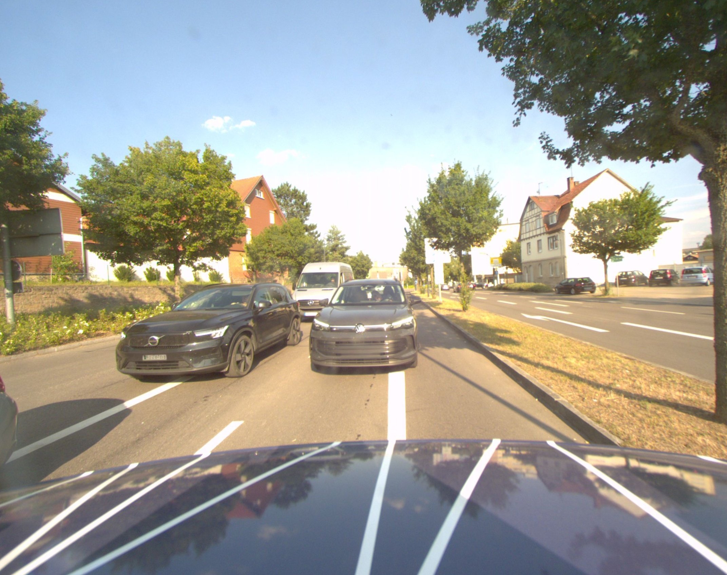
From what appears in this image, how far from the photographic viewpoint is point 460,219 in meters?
12.2

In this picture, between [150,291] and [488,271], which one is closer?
[150,291]

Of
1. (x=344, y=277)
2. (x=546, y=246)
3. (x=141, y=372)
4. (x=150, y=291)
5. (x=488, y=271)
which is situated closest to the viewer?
(x=141, y=372)

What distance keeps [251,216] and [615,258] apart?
34866mm

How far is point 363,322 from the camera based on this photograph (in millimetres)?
5076

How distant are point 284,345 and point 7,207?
30.0 feet

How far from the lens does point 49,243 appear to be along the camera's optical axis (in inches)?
404

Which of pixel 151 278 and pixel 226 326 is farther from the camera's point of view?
pixel 151 278

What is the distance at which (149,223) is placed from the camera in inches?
539

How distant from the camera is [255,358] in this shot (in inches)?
240

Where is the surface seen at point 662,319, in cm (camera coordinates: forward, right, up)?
(1030, 1100, -115)

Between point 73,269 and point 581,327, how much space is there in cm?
2830

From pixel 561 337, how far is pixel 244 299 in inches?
314

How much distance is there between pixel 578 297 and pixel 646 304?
7342 mm

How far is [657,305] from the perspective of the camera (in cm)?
1437

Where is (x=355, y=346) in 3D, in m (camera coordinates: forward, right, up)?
(4.66, -0.09, -0.89)

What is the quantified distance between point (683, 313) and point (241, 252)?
35.5 metres

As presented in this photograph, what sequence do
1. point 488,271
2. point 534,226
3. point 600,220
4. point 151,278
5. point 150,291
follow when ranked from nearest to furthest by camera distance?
point 600,220 < point 150,291 < point 151,278 < point 534,226 < point 488,271

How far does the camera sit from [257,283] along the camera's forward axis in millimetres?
33125

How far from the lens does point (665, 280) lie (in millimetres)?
23934

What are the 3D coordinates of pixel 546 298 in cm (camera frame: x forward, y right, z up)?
(2282, 1439, -85)

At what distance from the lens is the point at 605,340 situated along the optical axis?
7285 millimetres
